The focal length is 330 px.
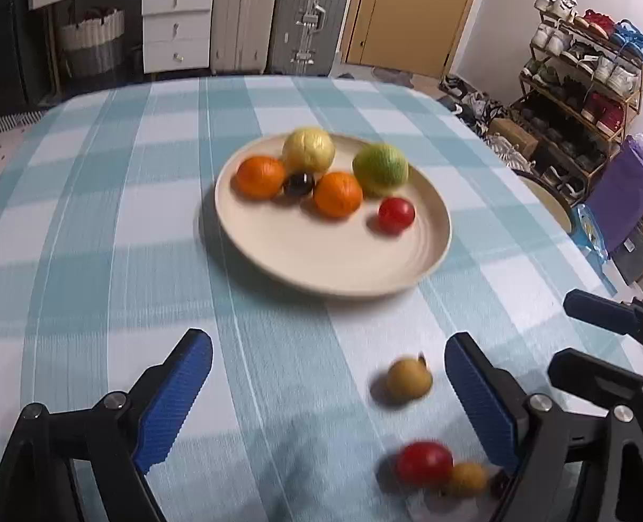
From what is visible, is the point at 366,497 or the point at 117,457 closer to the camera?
the point at 117,457

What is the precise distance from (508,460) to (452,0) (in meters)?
3.316

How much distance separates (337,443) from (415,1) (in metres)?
3.088

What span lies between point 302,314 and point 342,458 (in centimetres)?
10.5

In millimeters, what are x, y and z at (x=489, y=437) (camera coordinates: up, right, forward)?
(-52, 48, 75)

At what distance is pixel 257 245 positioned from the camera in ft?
0.843

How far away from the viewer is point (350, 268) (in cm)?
26.2

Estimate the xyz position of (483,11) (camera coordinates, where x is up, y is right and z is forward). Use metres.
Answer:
(2.319, 1.513, 2.090)

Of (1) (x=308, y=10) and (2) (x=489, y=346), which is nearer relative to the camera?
(2) (x=489, y=346)

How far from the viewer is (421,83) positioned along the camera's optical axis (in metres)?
2.461

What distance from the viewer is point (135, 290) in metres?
0.214

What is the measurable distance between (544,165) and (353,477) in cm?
206.2

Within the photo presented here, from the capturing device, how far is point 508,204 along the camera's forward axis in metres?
0.386

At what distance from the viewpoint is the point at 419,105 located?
547 millimetres

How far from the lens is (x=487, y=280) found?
28.4 centimetres

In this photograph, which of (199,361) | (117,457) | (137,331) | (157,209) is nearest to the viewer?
(117,457)

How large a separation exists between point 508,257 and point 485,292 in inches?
2.83

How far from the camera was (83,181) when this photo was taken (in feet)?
0.900

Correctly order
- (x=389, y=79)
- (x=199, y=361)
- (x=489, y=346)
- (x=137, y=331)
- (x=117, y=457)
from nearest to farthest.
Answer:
(x=117, y=457) → (x=199, y=361) → (x=137, y=331) → (x=489, y=346) → (x=389, y=79)

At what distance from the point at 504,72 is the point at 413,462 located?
2.995 m

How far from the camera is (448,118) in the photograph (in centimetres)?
53.9

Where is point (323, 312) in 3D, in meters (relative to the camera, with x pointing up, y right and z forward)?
(-0.037, 0.001, 0.235)

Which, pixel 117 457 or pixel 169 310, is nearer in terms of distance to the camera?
pixel 117 457
